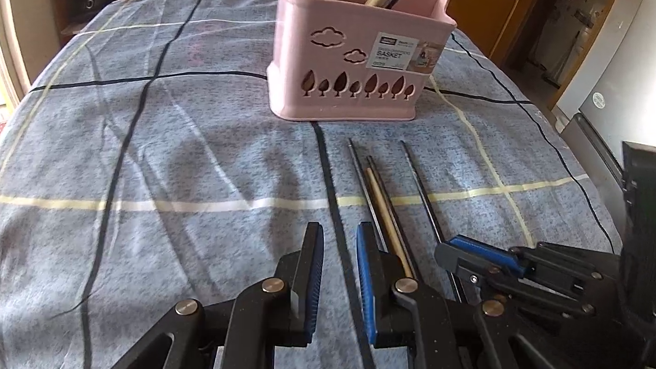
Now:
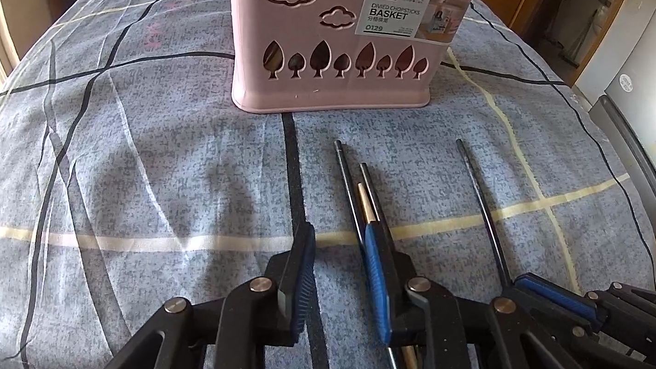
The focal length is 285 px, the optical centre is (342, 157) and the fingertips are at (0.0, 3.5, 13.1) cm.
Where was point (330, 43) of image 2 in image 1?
[349, 73]
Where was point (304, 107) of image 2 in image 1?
[326, 118]
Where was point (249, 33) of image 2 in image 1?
[295, 63]
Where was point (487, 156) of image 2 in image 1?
[458, 155]
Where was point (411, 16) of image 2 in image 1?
[404, 56]
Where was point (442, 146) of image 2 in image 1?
[425, 147]
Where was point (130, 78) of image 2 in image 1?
[183, 87]
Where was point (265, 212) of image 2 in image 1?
[307, 184]
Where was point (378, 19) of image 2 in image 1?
[382, 58]
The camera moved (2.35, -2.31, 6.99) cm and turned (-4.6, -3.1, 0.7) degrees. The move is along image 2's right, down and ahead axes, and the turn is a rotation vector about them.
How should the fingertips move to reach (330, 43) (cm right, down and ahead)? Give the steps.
Match in image 1: (349, 73)
Lens distortion: small
Corrected for the turn = (349, 73) rotated by (4.6, 3.1, -0.7) degrees = (364, 47)
Parallax in x = 364 - 330 = 34 px
Pixels from centre = 364 - 342 = 22 px
Depth = (focal length × move right - pixels from centre × move ahead) / parallax = (285 × 2.35 - 22 × 6.99) / 34 = (669.75 - 153.78) / 34 = 515.97 / 34 = 15.2 cm
Right of the camera ≈ -0.7 cm
Down from the camera ≈ -6.4 cm
Offset = (right, down, depth) - fingertips = (-0.7, -6.4, 15.2) - (0.0, 3.5, 13.1) = (-0.7, -9.9, 2.1) cm
Would closing now pinch that exact spot? no
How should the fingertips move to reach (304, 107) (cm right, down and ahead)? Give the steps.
Match in image 1: (326, 118)
Lens distortion: small
Corrected for the turn = (326, 118) rotated by (4.6, 3.1, -0.7) degrees = (341, 95)
Parallax in x = 341 - 304 = 37 px
Pixels from centre = 341 - 342 = -1 px
Depth = (focal length × move right - pixels from centre × move ahead) / parallax = (285 × 2.35 - (-1) × 6.99) / 37 = (669.75 - (-6.99)) / 37 = 676.74 / 37 = 18.3 cm
Right of the camera = (x - centre x) × depth / focal length = (304 - 342) × 18.3 / 285 = -2.4 cm
Down from the camera = (y - centre y) × depth / focal length = (107 - 157) × 18.3 / 285 = -3.2 cm
Offset = (right, down, depth) - fingertips = (-2.4, -3.2, 18.3) - (0.0, 3.5, 13.1) = (-2.4, -6.7, 5.2) cm
Would closing now pinch that exact spot? no
